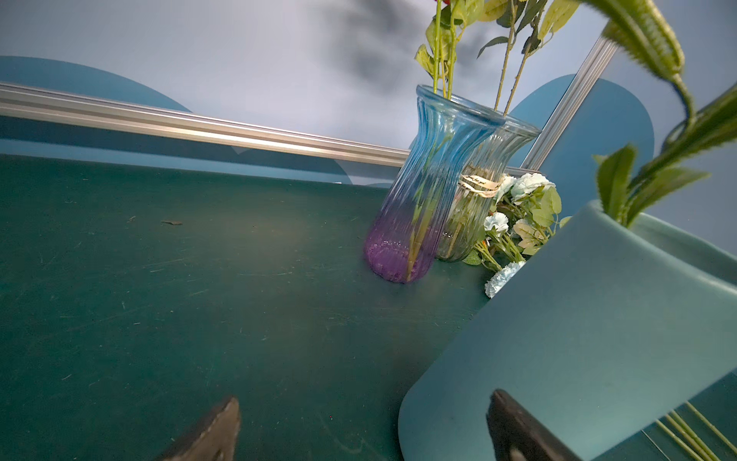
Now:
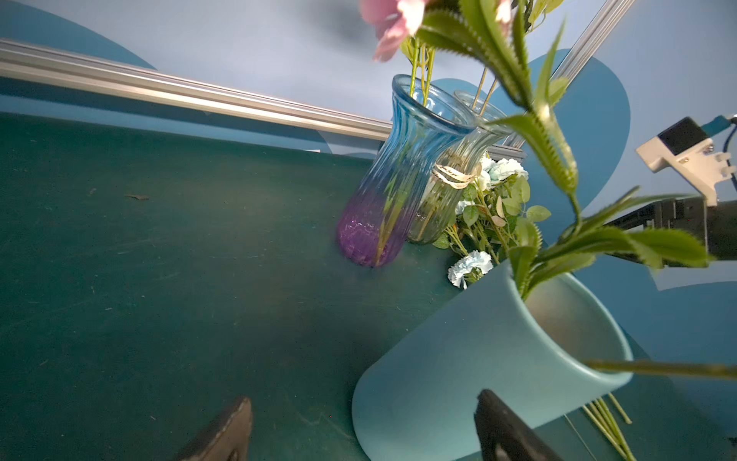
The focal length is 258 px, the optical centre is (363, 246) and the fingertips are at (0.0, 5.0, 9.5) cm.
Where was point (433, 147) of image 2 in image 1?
[461, 147]
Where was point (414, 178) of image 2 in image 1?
[442, 184]
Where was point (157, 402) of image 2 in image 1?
[179, 423]
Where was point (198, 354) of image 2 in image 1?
[225, 370]
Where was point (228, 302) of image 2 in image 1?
[256, 318]
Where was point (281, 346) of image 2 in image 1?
[313, 364]
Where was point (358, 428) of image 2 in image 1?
[406, 455]
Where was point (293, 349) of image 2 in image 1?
[326, 367]
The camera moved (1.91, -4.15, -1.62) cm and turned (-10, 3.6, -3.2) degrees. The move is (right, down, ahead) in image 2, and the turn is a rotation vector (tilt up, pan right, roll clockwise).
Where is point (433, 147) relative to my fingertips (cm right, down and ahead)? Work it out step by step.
Same point in image 1: (461, 147)
Lens distortion: small
Without the rotation = (461, 147) rotated by (10, -3.6, 3.2) degrees = (457, 100)
Parallax in y = 100 - 147 = -47 px
Pixels from centre = 100 - 246 = -146 px
Depth = (focal length × move down - pixels from centre × move ahead) / parallax = (258 × (-4.15) - (-146) × (-1.62)) / (-47) = (-1070.7 - 236.52) / (-47) = -1307.22 / (-47) = 27.8 cm
Right of the camera ≈ 7.6 cm
Down from the camera ≈ -10.0 cm
From the fingertips = (right, down, depth) - fingertips = (7.6, -10.0, 27.8) - (0.0, 5.0, 9.5) = (7.6, -15.0, 18.3) cm
Between the fingers? no
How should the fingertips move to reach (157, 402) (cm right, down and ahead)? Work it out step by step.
Same point in image 1: (179, 423)
Lens distortion: small
Without the rotation = (179, 423) rotated by (10, -3.6, 3.2) degrees = (164, 360)
Parallax in y = 360 - 402 = -42 px
Pixels from centre = 360 - 246 = 114 px
Depth = (focal length × move down - pixels from centre × move ahead) / parallax = (258 × (-4.15) - 114 × (-1.62)) / (-42) = (-1070.7 - (-184.68)) / (-42) = -886.02 / (-42) = 21.1 cm
Right of the camera ≈ -17.0 cm
Down from the camera ≈ 11.9 cm
From the fingertips = (right, down, depth) - fingertips = (-17.0, 11.9, 21.1) - (0.0, 5.0, 9.5) = (-17.0, 6.9, 11.6) cm
Between the fingers? no
